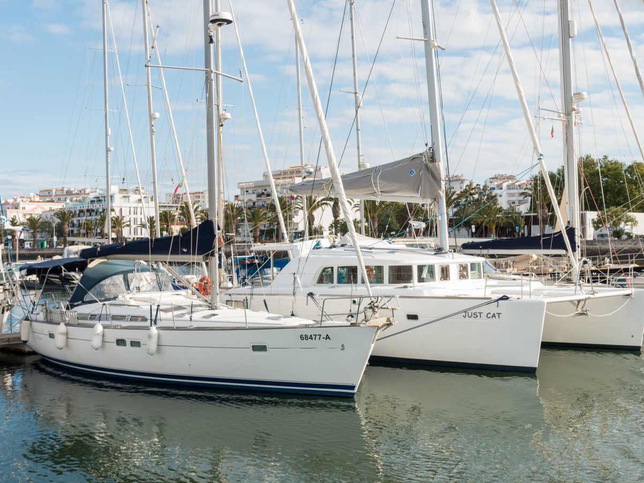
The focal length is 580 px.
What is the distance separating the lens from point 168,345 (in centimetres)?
1125

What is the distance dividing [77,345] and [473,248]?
10.8 metres

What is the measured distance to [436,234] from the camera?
16357 mm

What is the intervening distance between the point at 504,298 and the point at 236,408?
579cm

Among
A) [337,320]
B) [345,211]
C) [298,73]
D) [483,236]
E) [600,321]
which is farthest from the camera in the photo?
[483,236]

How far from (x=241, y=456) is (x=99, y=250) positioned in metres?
6.33

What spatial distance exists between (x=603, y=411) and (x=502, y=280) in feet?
20.8

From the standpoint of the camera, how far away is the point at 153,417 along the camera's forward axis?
10102 mm

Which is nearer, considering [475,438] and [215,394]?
[475,438]

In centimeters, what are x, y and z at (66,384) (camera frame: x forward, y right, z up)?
(1237, -541, -303)

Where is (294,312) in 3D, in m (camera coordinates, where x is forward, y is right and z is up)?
(14.00, -0.67, -1.70)

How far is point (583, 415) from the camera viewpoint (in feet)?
32.6

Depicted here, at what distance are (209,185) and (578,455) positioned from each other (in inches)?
310

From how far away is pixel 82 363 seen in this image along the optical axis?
41.7 feet

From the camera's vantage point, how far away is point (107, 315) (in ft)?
41.5

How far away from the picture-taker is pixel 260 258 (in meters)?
21.2

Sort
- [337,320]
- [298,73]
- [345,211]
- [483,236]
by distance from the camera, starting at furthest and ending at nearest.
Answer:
[483,236], [298,73], [337,320], [345,211]

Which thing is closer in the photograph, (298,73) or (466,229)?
(298,73)

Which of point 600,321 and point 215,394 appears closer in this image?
point 215,394

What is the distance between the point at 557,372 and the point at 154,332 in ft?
28.3

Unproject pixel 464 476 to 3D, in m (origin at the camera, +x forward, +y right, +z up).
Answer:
(7.63, 1.88, -3.10)

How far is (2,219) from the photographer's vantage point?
2591 cm

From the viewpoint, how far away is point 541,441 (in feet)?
28.7
